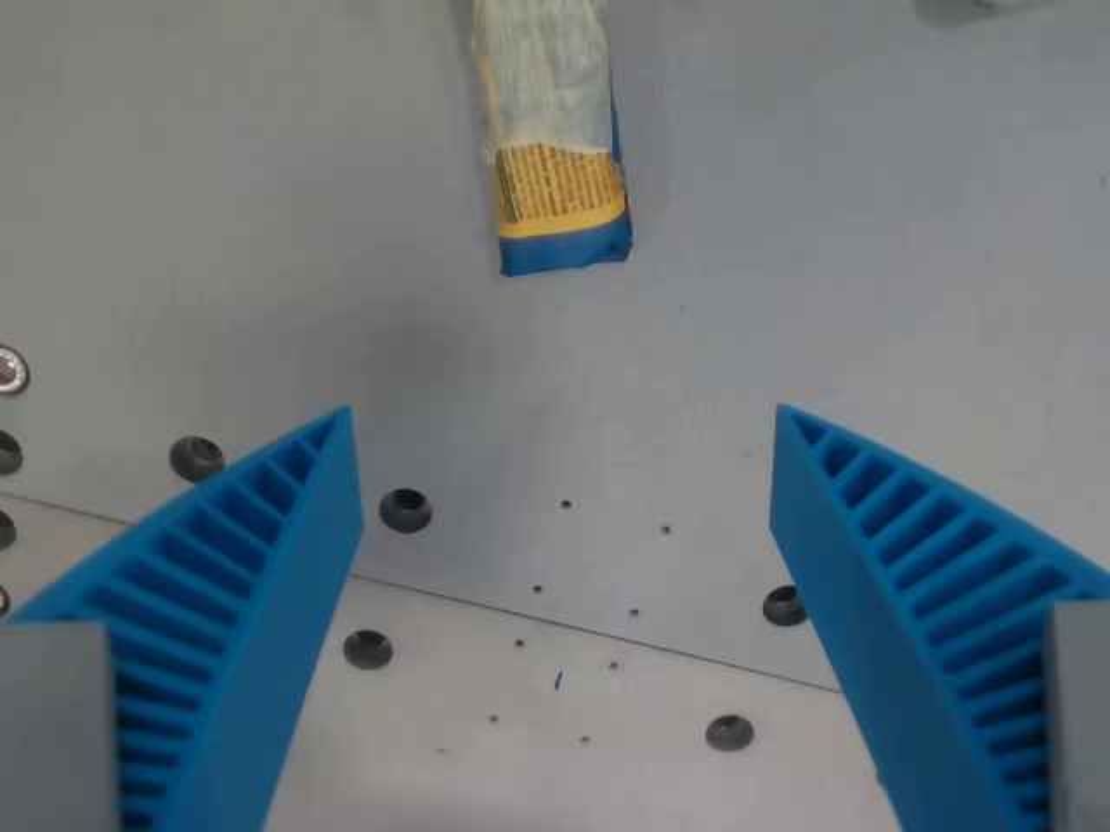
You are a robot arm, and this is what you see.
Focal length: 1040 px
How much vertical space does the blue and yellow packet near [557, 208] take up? It's 25 mm tall.
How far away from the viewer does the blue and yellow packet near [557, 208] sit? Depth: 287 mm.
